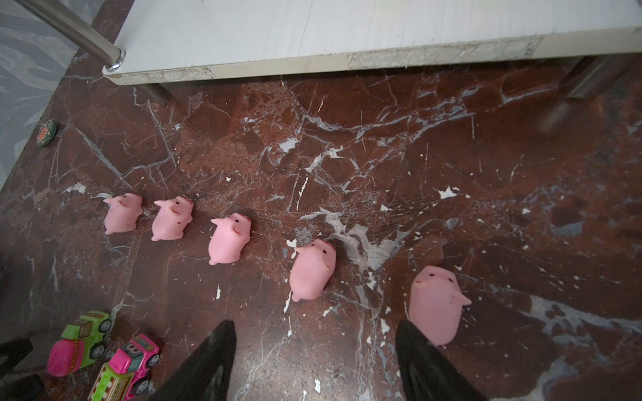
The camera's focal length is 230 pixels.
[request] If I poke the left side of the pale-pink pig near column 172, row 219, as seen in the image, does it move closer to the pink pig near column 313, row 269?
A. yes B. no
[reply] A
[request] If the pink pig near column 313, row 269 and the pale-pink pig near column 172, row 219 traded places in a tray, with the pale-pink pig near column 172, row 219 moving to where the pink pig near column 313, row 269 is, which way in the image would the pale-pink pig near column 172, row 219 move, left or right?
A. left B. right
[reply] B
